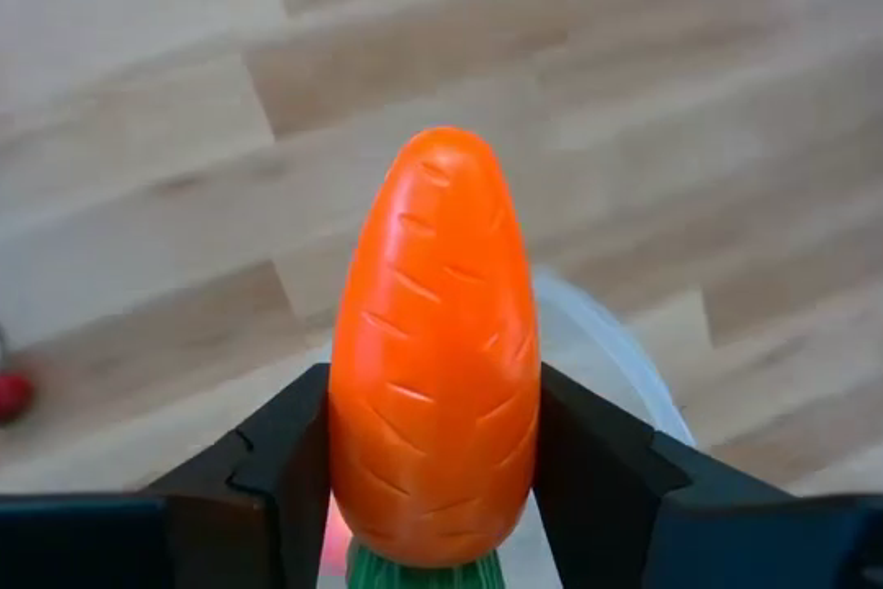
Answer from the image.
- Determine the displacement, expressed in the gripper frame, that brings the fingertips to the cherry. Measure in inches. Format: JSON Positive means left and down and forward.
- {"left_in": 6.3, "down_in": 1.9, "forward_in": 3.2}
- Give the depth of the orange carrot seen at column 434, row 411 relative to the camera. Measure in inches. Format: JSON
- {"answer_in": 3.1}
